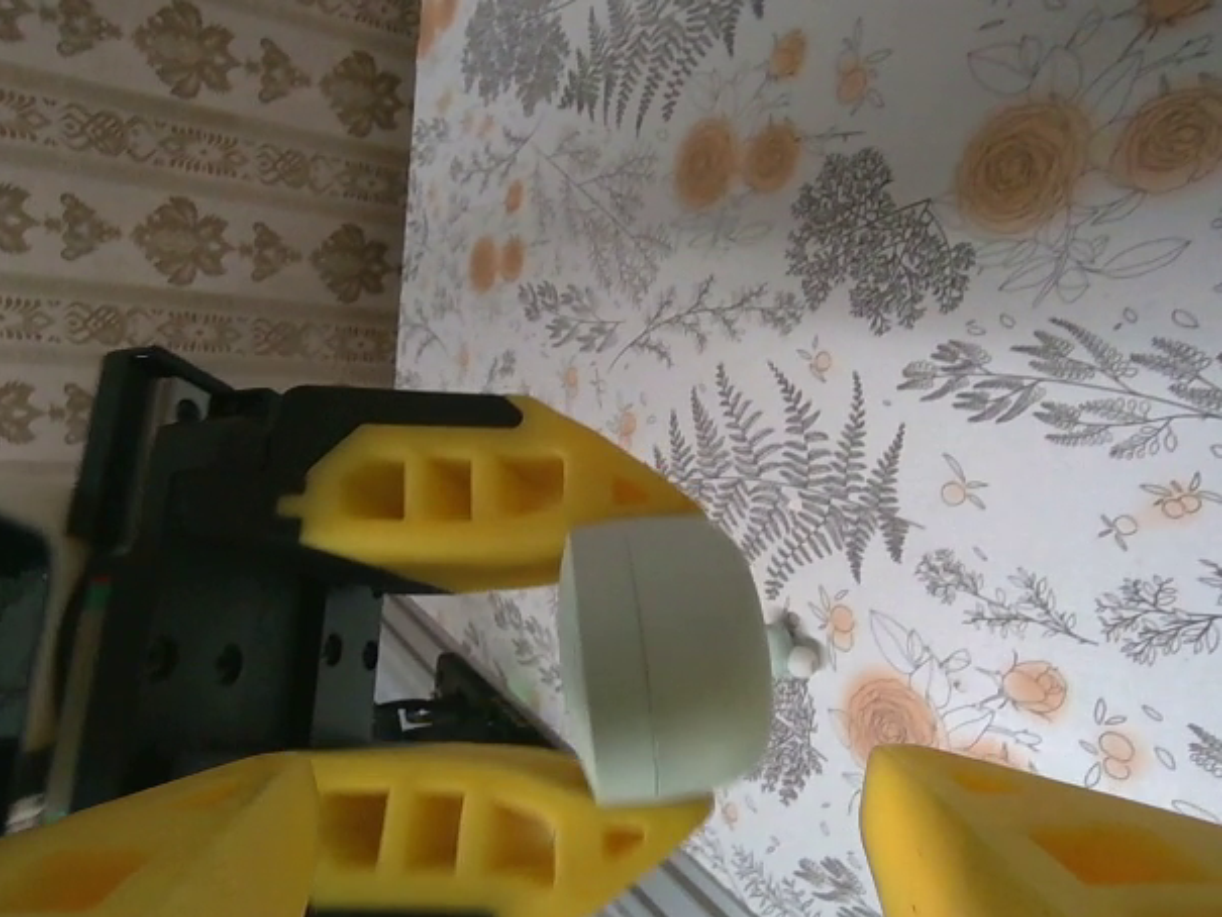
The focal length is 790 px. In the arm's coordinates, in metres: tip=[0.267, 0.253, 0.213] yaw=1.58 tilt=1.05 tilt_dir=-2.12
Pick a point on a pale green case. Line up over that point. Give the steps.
Pale green case: pixel (661, 659)
Spot straight below the gripper: (705, 756)
Gap right in the picture ≈ -0.004 m
Gap up in the picture ≈ 0.013 m
Picture right, in the arm's axes = (cos(yaw), sin(yaw)) = (cos(1.58), sin(1.58)) = (-0.009, 1.000)
Picture up, in the arm's axes = (-sin(yaw), cos(yaw)) = (-1.000, -0.009)
Move = gap right × picture right + gap up × picture up = -0.004 × (-0.009, 1.000) + 0.013 × (-1.000, -0.009) = (-0.013, -0.004) m
Target = tip + move = (0.267, 0.253) + (-0.013, -0.004) = (0.254, 0.249) m
Length of the move = √((-0.013)² + (-0.004)²) = 0.014 m
Lined up before moving (within 0.02 m)? 0.014 < 0.02, so yes
